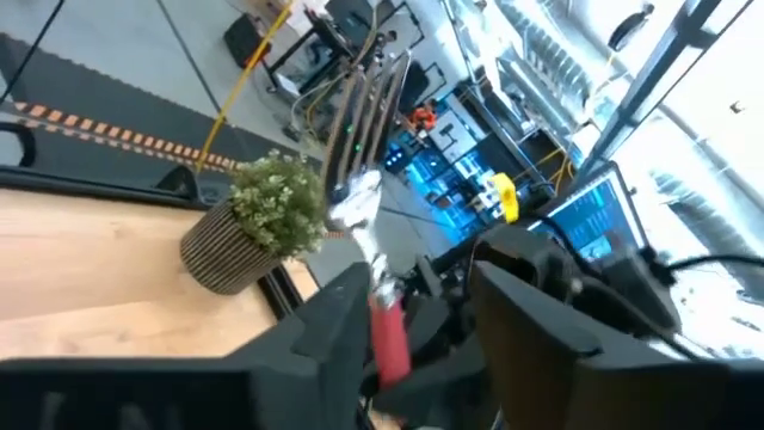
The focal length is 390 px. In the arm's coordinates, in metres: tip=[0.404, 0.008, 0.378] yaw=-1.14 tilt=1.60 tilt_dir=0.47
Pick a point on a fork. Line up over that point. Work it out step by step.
Fork: at (384, 323)
Spot straight below the gripper: below the image
Offset right in the image: about 0.022 m
Offset up in the image: about 0.038 m
Image right, in the arm's axes = (cos(yaw), sin(yaw)) = (cos(-1.14), sin(-1.14)) = (0.418, -0.909)
Image up, in the arm's axes = (-sin(yaw), cos(yaw)) = (0.909, 0.418)
Move = offset right * image right + offset up * image up = 0.022 * (0.418, -0.909) + 0.038 * (0.909, 0.418) = (0.044, -0.004) m
New position = tip + move = (0.404, 0.008) + (0.044, -0.004) = (0.448, 0.004) m
Distance to move = sqrt(0.044^2 + (-0.004)^2) = 0.044 m
Already lined up (within 0.02 m)? 0.044 >= 0.02, so no
